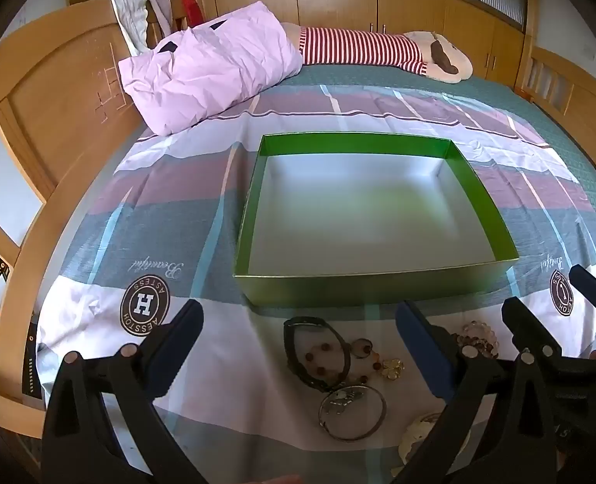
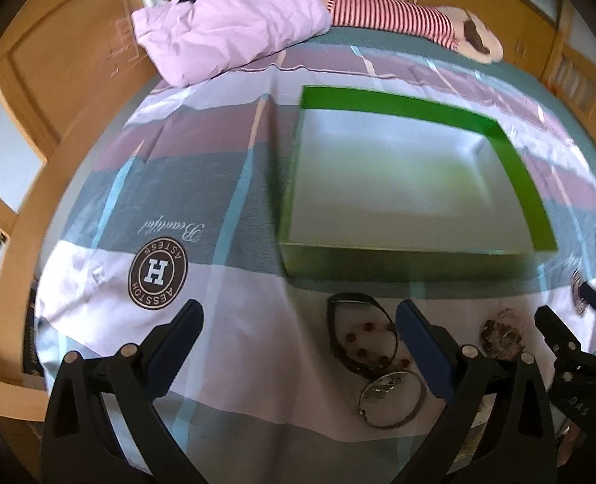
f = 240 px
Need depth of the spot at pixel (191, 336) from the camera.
The estimated depth of the spot at pixel (191, 336) from the camera is 9.4 centimeters.

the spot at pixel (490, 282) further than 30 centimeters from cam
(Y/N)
N

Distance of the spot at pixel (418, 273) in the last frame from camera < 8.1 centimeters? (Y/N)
N

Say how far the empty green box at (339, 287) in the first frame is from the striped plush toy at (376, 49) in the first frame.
Measured point to point, the empty green box at (339, 287) in the first frame and the striped plush toy at (376, 49) in the first frame are 98.8 centimeters apart.

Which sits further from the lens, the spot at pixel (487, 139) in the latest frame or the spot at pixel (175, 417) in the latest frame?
Ranking the spot at pixel (175, 417) in the latest frame and the spot at pixel (487, 139) in the latest frame by depth, the farther comes out as the spot at pixel (487, 139) in the latest frame.

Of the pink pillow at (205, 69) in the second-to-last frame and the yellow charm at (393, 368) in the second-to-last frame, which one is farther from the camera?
Depth comparison of the yellow charm at (393, 368) in the second-to-last frame and the pink pillow at (205, 69) in the second-to-last frame: the farther is the pink pillow.

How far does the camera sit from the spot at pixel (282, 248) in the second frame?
The range from the camera to the spot at pixel (282, 248) in the second frame is 15.4 centimeters.

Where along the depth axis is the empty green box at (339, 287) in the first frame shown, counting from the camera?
Measured from the camera, the empty green box at (339, 287) in the first frame shown is 19.1 centimeters away.

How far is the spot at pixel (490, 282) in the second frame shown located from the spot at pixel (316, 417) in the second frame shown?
The straight-line distance between the spot at pixel (490, 282) in the second frame shown and the spot at pixel (316, 417) in the second frame shown is 22.0 centimeters.

